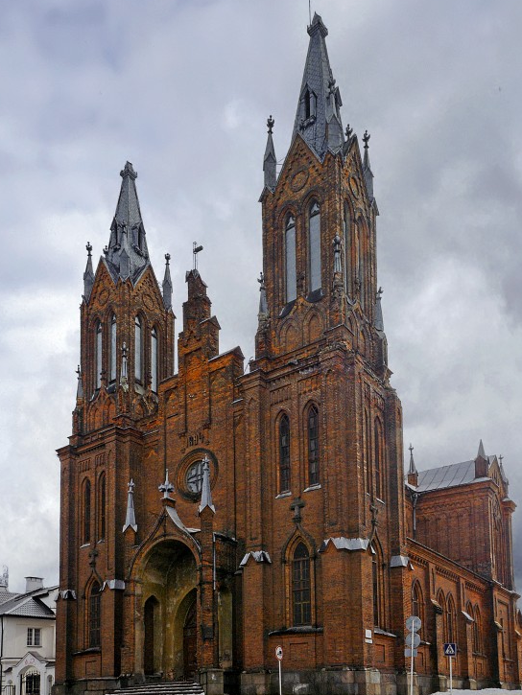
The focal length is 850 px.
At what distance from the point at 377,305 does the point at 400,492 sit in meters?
9.42

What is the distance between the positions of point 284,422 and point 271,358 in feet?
10.4

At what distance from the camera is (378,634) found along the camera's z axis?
3383cm

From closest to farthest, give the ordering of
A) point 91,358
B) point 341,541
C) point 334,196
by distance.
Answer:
point 341,541 → point 334,196 → point 91,358

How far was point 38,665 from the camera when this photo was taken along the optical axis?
52748 millimetres

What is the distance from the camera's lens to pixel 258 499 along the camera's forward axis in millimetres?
36392

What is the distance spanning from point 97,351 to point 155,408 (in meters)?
5.10

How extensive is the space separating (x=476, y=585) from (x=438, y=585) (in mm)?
8395

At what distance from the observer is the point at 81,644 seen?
42256 mm

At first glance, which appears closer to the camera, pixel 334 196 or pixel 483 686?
pixel 334 196

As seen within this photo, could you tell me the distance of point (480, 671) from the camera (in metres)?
48.9

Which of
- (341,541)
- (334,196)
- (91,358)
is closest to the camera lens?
(341,541)

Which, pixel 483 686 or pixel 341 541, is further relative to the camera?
pixel 483 686

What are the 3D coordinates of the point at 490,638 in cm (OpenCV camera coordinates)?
(1415, 1796, 5217)

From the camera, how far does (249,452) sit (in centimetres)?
3753

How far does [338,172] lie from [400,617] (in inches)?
796

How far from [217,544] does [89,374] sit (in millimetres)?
15832

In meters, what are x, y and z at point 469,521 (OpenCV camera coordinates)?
(14.09, 11.73, 57.27)

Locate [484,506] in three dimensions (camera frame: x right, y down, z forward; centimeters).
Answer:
(1506, 1075, 5724)

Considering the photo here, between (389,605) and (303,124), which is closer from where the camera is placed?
(389,605)

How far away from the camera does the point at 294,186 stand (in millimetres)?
41801

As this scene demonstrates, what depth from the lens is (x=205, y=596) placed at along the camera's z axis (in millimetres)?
34845

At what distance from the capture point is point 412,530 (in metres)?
59.5
